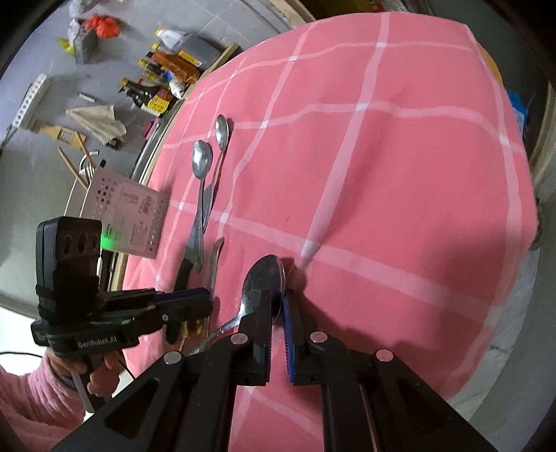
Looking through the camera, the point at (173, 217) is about 263 millimeters away.
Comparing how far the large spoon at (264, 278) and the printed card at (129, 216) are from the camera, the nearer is the large spoon.
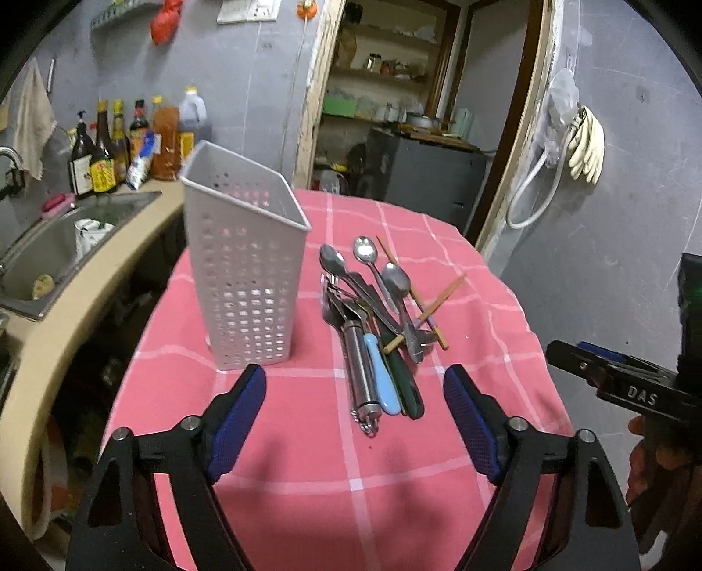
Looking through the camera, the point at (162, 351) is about 190 millimeters away.
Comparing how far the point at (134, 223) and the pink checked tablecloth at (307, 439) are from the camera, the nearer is the pink checked tablecloth at (307, 439).
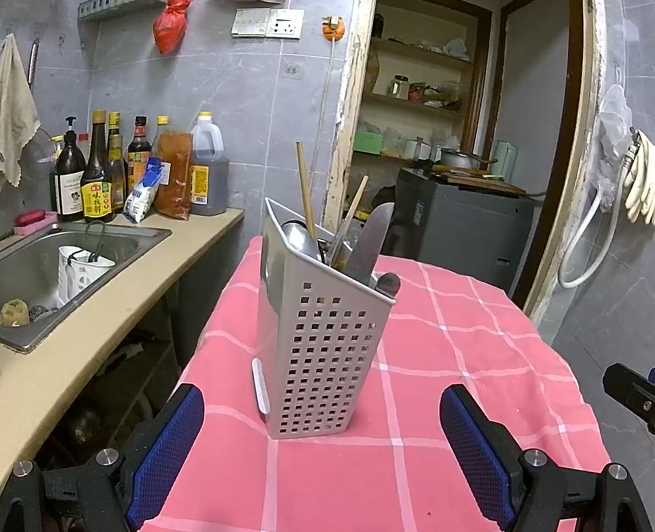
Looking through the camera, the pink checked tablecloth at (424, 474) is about 221 millimeters away.
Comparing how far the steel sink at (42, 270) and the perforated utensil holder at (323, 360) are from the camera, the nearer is the perforated utensil holder.
